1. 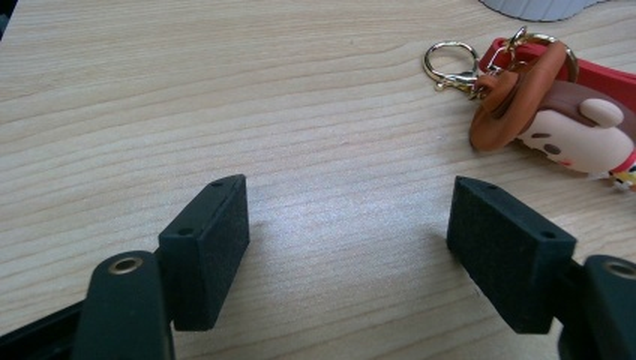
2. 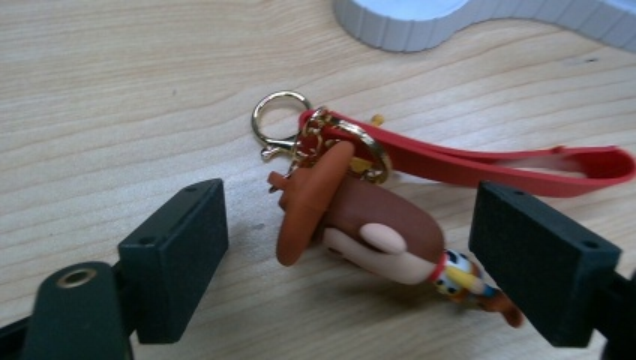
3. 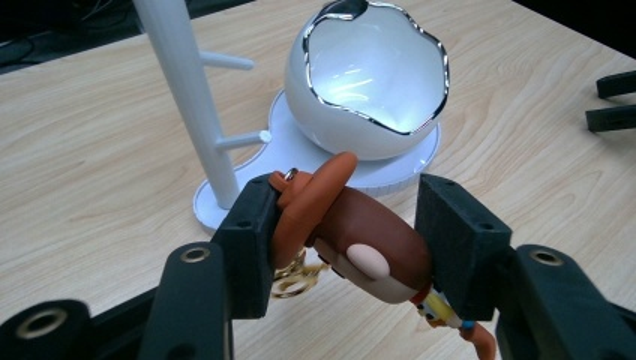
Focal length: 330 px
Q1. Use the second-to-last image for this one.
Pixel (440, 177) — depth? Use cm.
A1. 10.4

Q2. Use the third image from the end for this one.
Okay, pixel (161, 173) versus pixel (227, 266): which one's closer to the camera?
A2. pixel (227, 266)

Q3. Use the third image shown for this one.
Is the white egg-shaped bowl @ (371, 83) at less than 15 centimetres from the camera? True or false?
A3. False

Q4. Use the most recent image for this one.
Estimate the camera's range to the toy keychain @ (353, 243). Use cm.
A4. 8.6

